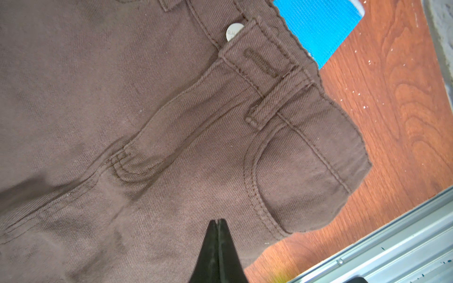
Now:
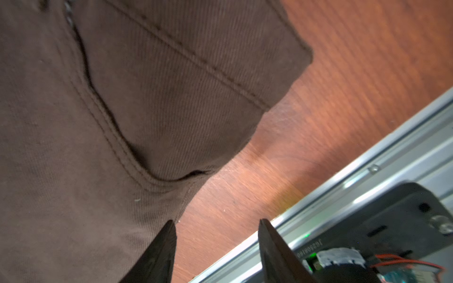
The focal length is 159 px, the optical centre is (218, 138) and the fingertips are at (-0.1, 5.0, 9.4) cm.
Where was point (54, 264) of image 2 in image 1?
out of view
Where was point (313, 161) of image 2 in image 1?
[311, 250]
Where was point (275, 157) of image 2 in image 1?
[289, 242]
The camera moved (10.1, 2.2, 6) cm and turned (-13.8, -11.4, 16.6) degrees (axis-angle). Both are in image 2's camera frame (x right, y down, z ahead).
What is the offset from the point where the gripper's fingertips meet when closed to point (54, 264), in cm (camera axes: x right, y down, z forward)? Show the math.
Same point in image 1: out of view, so can't triangulate
Estimated depth ~ 16.0 cm
Right of the camera ~ -16.6 cm
Down from the camera ~ 12.0 cm
From the fingertips = (right, down, depth) - fingertips = (-16.6, 12.0, 16.0) - (-0.1, 5.0, 9.4) = (-16.5, 7.0, 6.6) cm
Is that point where the fingertips would close? no
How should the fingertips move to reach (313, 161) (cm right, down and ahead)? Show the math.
Same point in image 1: (311, 250)
Lens distortion: small
Corrected for the turn = (311, 250) rotated by (13.8, 11.4, -16.6) degrees = (370, 178)
Parallax in x = 370 - 313 = 57 px
Pixels from centre = 370 - 218 = 152 px
Depth = (focal length * move right - pixels from centre * move ahead) / parallax = (159 * 10.1 - 152 * 6) / 57 = (1605.9 - 912) / 57 = 693.9 / 57 = 12.2 cm
Right of the camera = (x - centre x) * depth / focal length = (313 - 218) * 12.2 / 159 = 7.3 cm
Down from the camera = (y - centre y) * depth / focal length = (161 - 138) * 12.2 / 159 = 1.8 cm
From the fingertips = (right, down, depth) - fingertips = (7.3, 1.8, 12.2) - (-0.1, 5.0, 9.4) = (7.4, -3.2, 2.8) cm
Is that point where the fingertips would close? no
